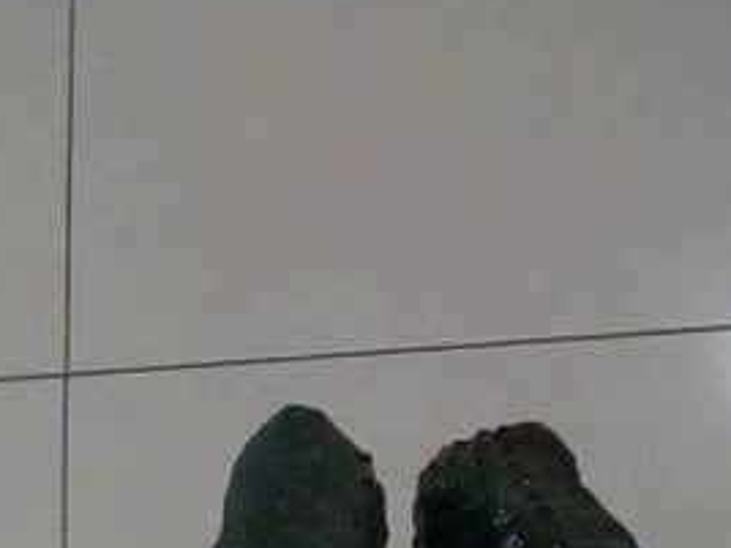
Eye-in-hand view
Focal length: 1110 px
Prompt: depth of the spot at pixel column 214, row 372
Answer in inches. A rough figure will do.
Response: 28 inches

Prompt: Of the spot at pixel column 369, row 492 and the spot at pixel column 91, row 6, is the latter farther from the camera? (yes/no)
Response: yes

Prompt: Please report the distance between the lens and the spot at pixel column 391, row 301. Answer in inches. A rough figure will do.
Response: 28 inches

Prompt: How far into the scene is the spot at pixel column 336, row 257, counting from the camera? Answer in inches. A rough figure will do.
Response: 28 inches

